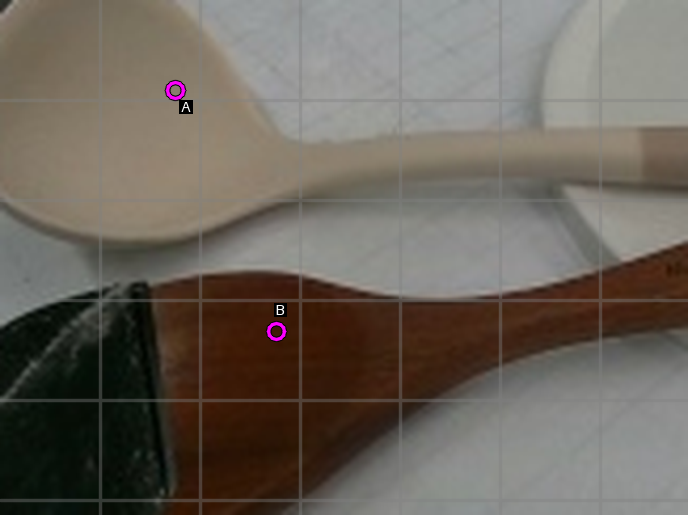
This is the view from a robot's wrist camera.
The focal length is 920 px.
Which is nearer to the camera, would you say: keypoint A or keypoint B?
keypoint B

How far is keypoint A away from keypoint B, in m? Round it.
roughly 0.09 meters

